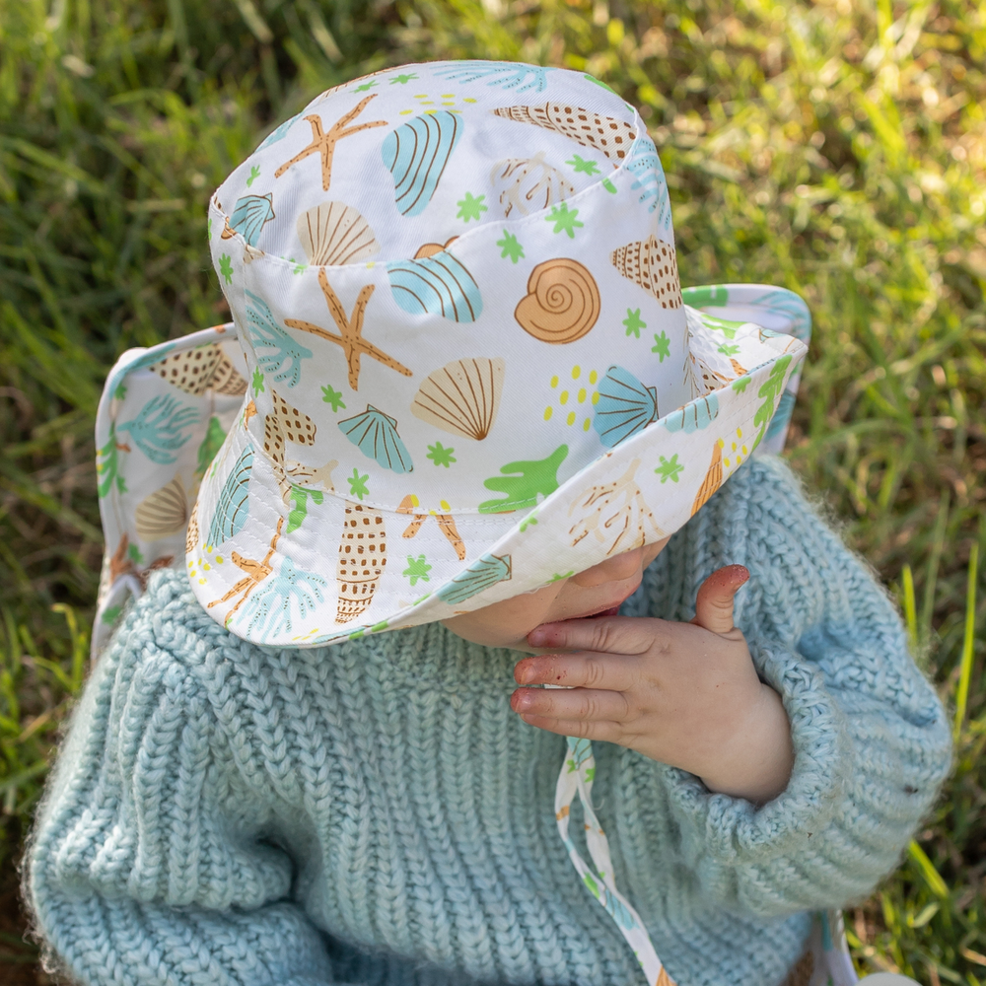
1. distance camera the white bucket hat at [439, 363]
(Unit: mm) Reply in plain English.
It's 598 millimetres away.
2. distance camera pixel [493, 819]
(Unit: mm) Reply in plain English.
It's 782 millimetres away.
3. distance camera pixel [480, 658]
(Unit: mm) Reply in plain English.
It's 746 millimetres away.
4. distance camera pixel [684, 461]
(Unit: mm) Reply in plain English.
It's 614 millimetres away.
5. distance camera pixel [766, 301]
(Unit: mm) Reply in plain English.
It's 803 millimetres away.
